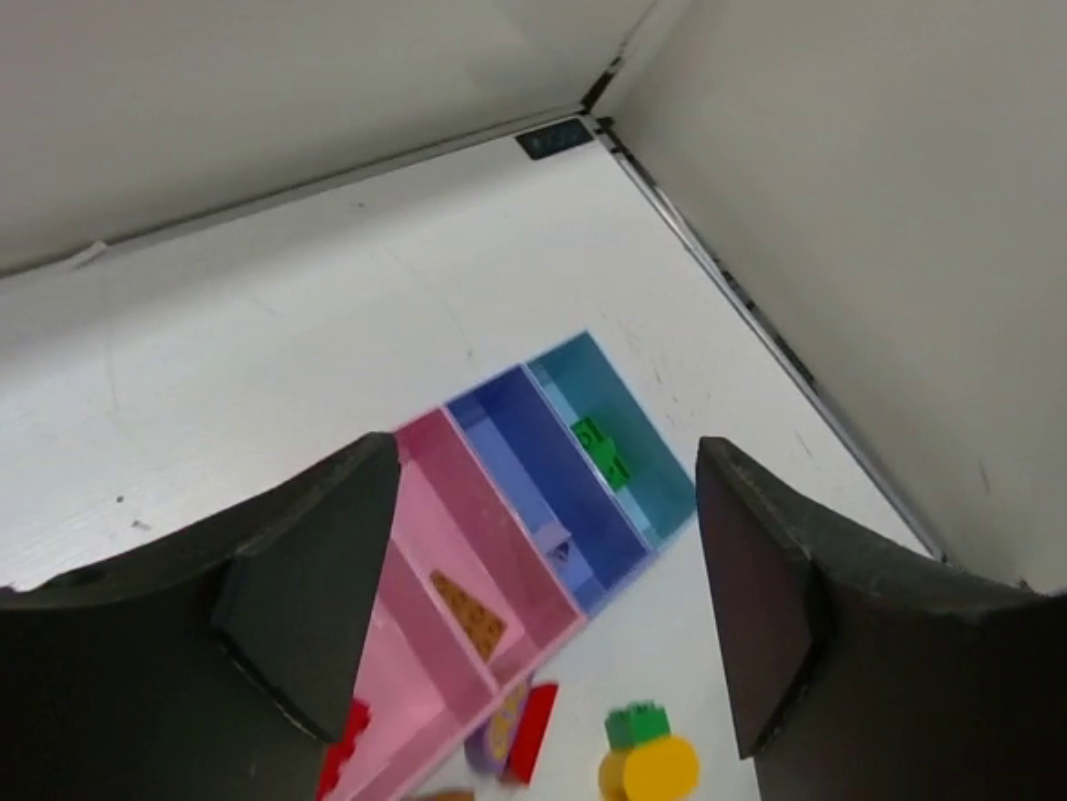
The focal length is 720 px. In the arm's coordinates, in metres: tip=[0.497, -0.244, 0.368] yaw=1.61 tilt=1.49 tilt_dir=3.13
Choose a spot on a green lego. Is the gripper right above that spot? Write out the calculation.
Green lego: at (632, 727)
Spot straight below the gripper: (251, 699)
Error right in the image ≈ 0.243 m
Error up in the image ≈ -0.001 m
Image right, in the arm's axes = (cos(yaw), sin(yaw)) = (cos(1.61), sin(1.61)) = (-0.039, 0.999)
Image up, in the arm's axes = (-sin(yaw), cos(yaw)) = (-0.999, -0.039)
Move = error right · image right + error up · image up = 0.243 · (-0.039, 0.999) + (-0.001) · (-0.999, -0.039) = (-0.008, 0.243) m
Target = tip + move = (0.497, -0.244) + (-0.008, 0.243) = (0.489, -0.001) m
Distance to move = √((-0.008)² + 0.243²) = 0.243 m
Lined up (within 0.02 m)? 0.243 ≥ 0.02, so no
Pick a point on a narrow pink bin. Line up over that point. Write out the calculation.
Narrow pink bin: at (426, 687)
Spot straight below the gripper: (251, 699)
Error right in the image ≈ 0.103 m
Error up in the image ≈ 0.016 m
Image right, in the arm's axes = (cos(yaw), sin(yaw)) = (cos(1.61), sin(1.61)) = (-0.039, 0.999)
Image up, in the arm's axes = (-sin(yaw), cos(yaw)) = (-0.999, -0.039)
Move = error right · image right + error up · image up = 0.103 · (-0.039, 0.999) + 0.016 · (-0.999, -0.039) = (-0.020, 0.102) m
Target = tip + move = (0.497, -0.244) + (-0.020, 0.102) = (0.477, -0.142) m
Distance to move = √((-0.020)² + 0.102²) = 0.104 m
Lined up to begin with (within 0.02 m)? 0.104 ≥ 0.02, so no
